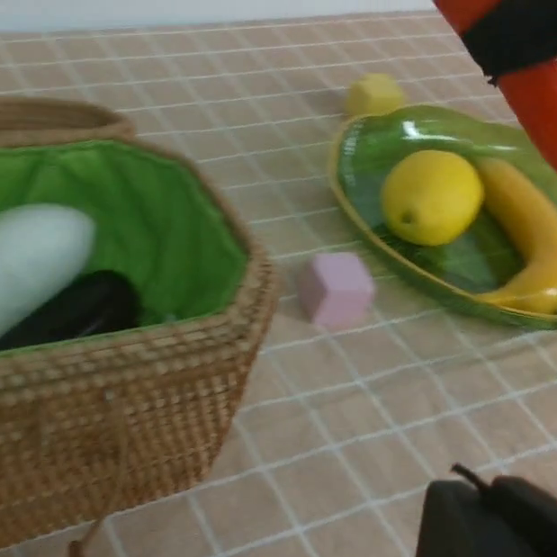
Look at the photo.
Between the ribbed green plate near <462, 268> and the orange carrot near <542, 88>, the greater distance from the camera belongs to the ribbed green plate.
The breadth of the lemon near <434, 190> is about 7.4cm.
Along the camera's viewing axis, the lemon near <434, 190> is 58.9cm out.
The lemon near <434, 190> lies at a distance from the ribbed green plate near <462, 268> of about 7.7cm.
